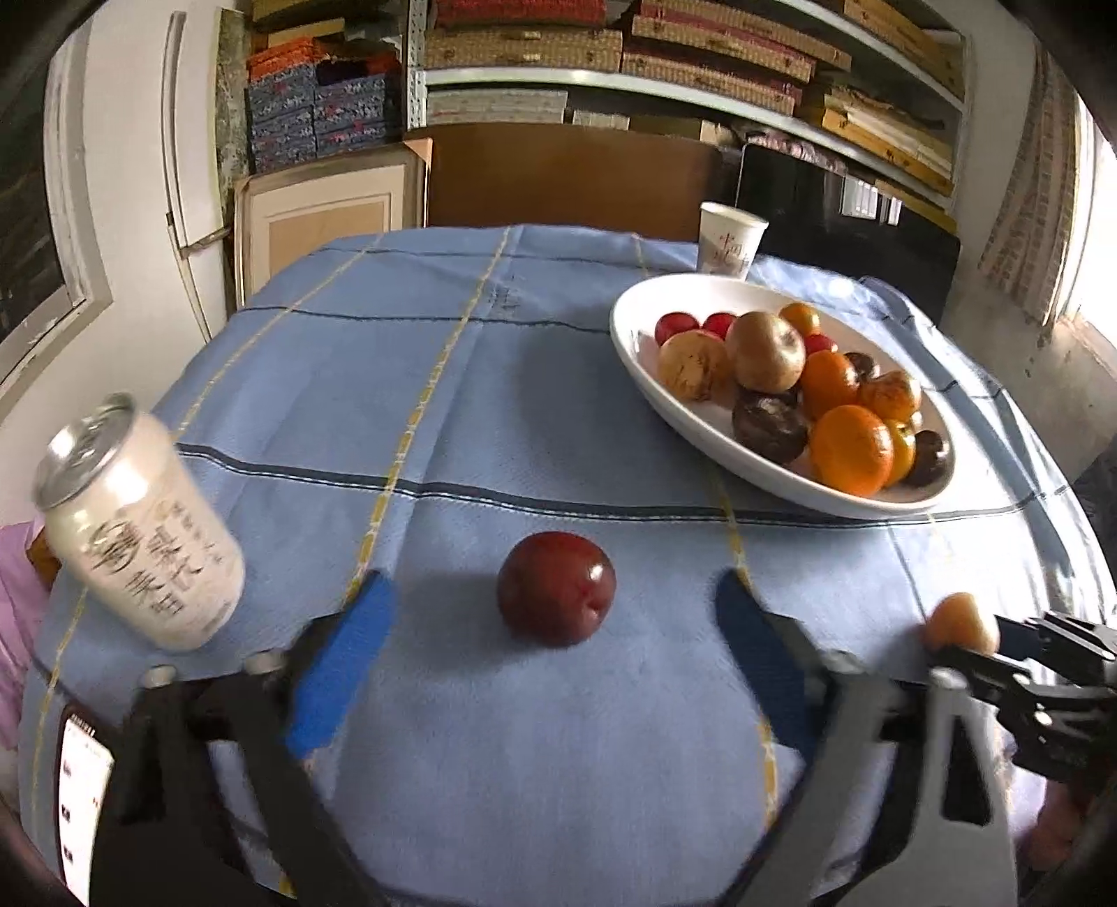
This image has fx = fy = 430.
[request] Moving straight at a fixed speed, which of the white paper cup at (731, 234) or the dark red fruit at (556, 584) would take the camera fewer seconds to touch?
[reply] The dark red fruit.
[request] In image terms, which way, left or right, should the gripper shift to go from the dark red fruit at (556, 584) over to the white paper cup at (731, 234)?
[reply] Right.
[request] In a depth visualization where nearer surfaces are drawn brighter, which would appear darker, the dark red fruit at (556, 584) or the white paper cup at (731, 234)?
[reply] The white paper cup.
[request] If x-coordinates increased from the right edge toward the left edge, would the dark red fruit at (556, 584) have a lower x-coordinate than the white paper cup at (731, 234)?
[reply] No.
